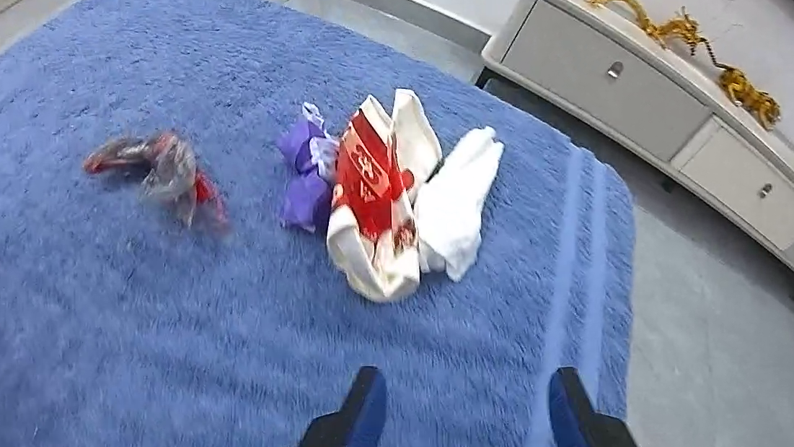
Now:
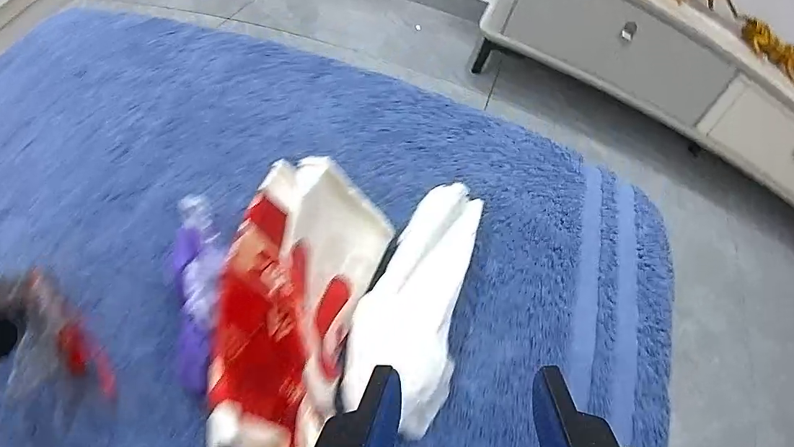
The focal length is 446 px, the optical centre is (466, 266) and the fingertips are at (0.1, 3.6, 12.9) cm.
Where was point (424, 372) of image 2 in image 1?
[467, 226]
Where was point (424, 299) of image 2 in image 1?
[467, 188]
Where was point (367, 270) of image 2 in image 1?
[424, 173]
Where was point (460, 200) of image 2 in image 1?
[488, 140]
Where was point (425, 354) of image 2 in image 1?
[468, 217]
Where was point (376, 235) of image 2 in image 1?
[432, 151]
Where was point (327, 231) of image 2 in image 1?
[406, 137]
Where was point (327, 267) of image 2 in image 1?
[404, 159]
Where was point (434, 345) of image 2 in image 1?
[474, 213]
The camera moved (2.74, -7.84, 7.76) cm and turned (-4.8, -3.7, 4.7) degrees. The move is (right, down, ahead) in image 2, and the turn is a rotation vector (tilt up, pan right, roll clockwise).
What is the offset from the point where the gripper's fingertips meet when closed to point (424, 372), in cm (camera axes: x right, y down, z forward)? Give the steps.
Match in image 1: (467, 226)
Lens distortion: small
Without the rotation = (467, 226) rotated by (4.8, 3.7, -4.7) degrees = (491, 187)
Parallax in y = 187 − 372 = -185 px
Pixels from centre = 187 − 266 = -79 px
Depth = (focal length × move down − pixels from centre × move ahead) ÷ parallax = (446 × (-7.84) − (-79) × 7.76) ÷ (-185) = (-3496.64 − (-613.04)) ÷ (-185) = -2883.6 ÷ (-185) = 15.6 cm
Right of the camera = (x − centre x) × depth ÷ focal length = (424 − 466) × 15.6 ÷ 446 = -1.5 cm
Down from the camera = (y − centre y) × depth ÷ focal length = (372 − 266) × 15.6 ÷ 446 = 3.7 cm
Offset = (right, down, depth) − fingertips = (-1.5, 3.7, 15.6) − (0.1, 3.6, 12.9) = (-1.6, 0.1, 2.7) cm
If I closed now, would that point be between the fingertips? no
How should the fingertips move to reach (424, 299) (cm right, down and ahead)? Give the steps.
Match in image 1: (467, 188)
Lens distortion: small
Without the rotation = (467, 188) rotated by (4.8, 3.7, -4.7) degrees = (488, 148)
Parallax in y = 148 − 299 = -151 px
Pixels from centre = 148 − 266 = -118 px
Depth = (focal length × move down − pixels from centre × move ahead) ÷ parallax = (446 × (-7.84) − (-118) × 7.76) ÷ (-151) = (-3496.64 − (-915.68)) ÷ (-151) = -2580.96 ÷ (-151) = 17.1 cm
Right of the camera = (x − centre x) × depth ÷ focal length = (424 − 466) × 17.1 ÷ 446 = -1.6 cm
Down from the camera = (y − centre y) × depth ÷ focal length = (299 − 266) × 17.1 ÷ 446 = 1.3 cm
Offset = (right, down, depth) − fingertips = (-1.6, 1.3, 17.1) − (0.1, 3.6, 12.9) = (-1.7, -2.3, 4.2) cm
If I closed now, would that point be between the fingertips? no
